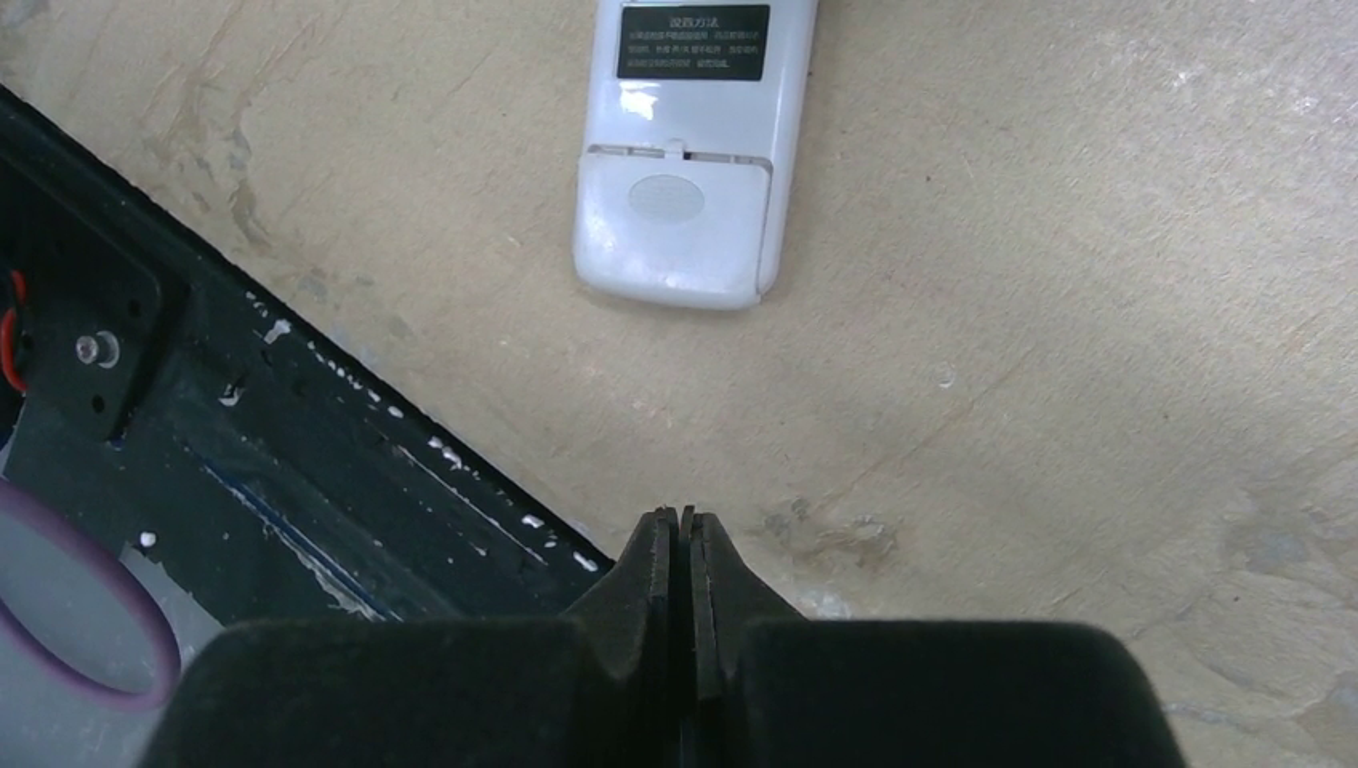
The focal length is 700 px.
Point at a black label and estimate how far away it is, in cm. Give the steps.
Pixel: (686, 40)
Edges: (620, 43), (766, 43)
Size in pixels = 766 - 620 = 146 px
True size: about 3.6 cm
Depth = focal length * true size / size in pixels = 700 * 3.6 / 146 = 17.3 cm
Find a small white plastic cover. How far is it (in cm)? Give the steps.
Pixel: (671, 212)
Edges: (576, 219), (763, 237)
Size in pixels = sqrt((763 - 576)^2 + (237 - 219)^2) = 188 px
True size: about 4.8 cm
Depth = focal length * true size / size in pixels = 700 * 4.8 / 188 = 17.9 cm
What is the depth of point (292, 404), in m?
0.233
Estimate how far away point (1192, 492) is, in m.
0.160
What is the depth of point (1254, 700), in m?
0.161
